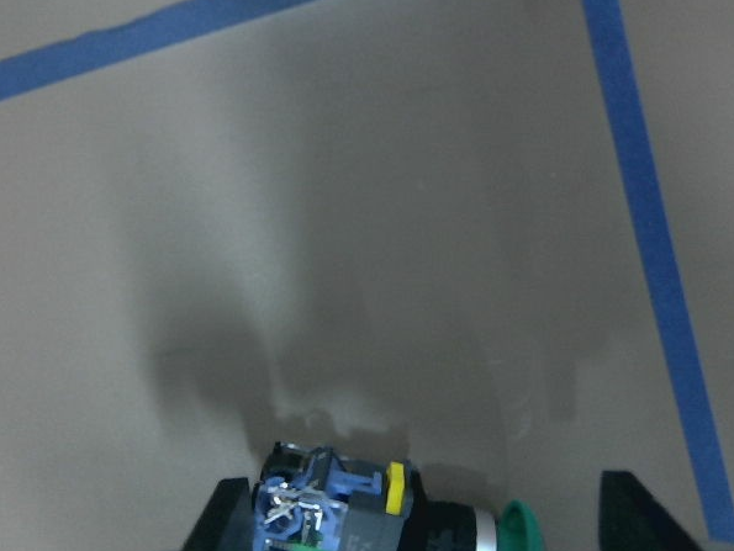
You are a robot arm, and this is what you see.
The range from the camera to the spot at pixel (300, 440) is 6.8 inches.
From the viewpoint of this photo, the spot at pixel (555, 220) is 6.5 inches away.
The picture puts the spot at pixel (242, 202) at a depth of 6.4 inches.
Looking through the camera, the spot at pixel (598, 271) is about 6.5 inches away.
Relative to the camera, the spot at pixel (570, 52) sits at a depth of 6.2 inches.
